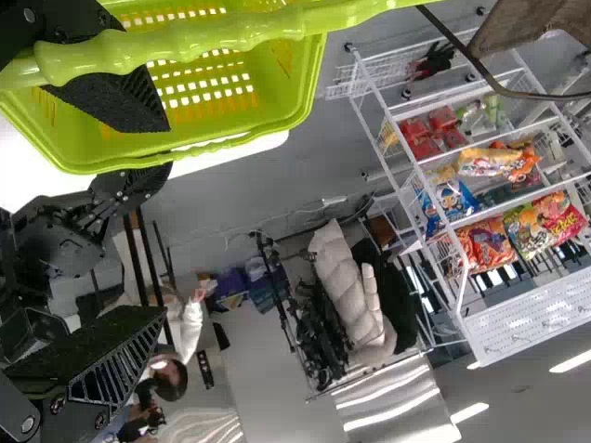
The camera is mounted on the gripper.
- How far apart are point (506, 35) and point (191, 409) in real space, point to point?
A: 12.0 feet
B: 23.0 feet
- A: 12.0 feet
- How far apart are point (230, 249) and point (577, 283) in real space, point to point?
A: 13.2 feet
B: 6.2 feet
C: 9.1 feet
- C: 9.1 feet
- How far apart are point (538, 298) and point (380, 230) in real space, point to point?
A: 7.9 feet
B: 4.5 feet
- A: 7.9 feet
- What is the depth value of point (230, 249)?
A: 24.5 feet
B: 5.7 feet
C: 11.8 feet
- C: 11.8 feet
- Depth to point (577, 283), please.
A: 11.1 feet
B: 5.1 feet
C: 24.4 feet
D: 2.3 feet
- B: 5.1 feet
